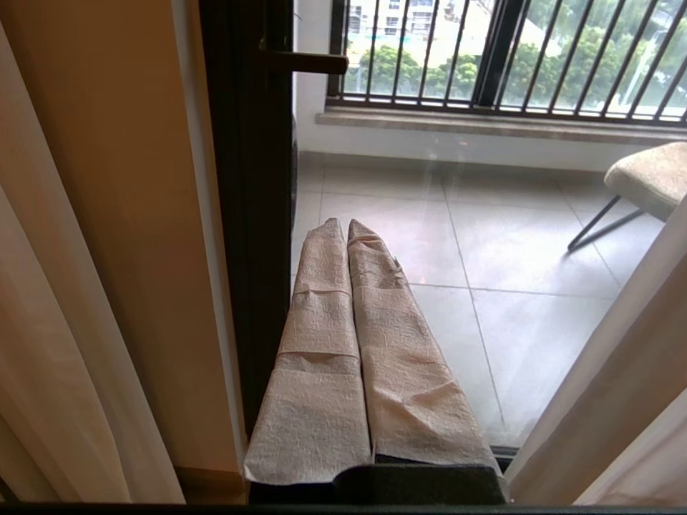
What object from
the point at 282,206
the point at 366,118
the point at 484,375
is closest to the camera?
the point at 282,206

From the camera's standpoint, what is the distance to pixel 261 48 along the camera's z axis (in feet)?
1.768

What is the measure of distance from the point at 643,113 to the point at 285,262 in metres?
1.996

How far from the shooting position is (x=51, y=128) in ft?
1.759

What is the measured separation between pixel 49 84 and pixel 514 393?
1365 mm

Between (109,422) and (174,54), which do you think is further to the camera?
(109,422)

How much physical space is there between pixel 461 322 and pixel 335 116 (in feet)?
3.334

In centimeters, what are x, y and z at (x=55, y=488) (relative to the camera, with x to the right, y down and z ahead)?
(-54.8, 44.2, 84.5)

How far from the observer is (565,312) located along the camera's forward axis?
1646mm

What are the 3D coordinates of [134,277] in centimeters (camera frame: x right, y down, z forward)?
(-31.1, 3.1, 68.1)

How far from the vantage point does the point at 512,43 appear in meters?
1.936

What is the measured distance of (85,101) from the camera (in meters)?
0.521

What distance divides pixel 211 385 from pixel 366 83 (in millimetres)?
1597

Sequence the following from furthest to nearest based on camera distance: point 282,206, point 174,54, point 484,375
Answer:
point 484,375 > point 282,206 > point 174,54

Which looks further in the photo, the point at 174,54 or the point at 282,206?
the point at 282,206

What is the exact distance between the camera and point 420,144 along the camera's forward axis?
2.096 meters

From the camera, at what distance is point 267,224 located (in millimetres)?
739

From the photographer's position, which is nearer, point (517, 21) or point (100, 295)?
point (100, 295)

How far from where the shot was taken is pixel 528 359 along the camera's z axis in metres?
1.500

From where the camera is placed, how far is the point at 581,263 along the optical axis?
181.4 cm

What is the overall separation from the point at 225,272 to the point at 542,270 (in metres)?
1.355

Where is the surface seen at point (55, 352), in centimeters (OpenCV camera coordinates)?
(-38.7, 13.0, 60.3)

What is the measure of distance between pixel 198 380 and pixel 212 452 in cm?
26.6
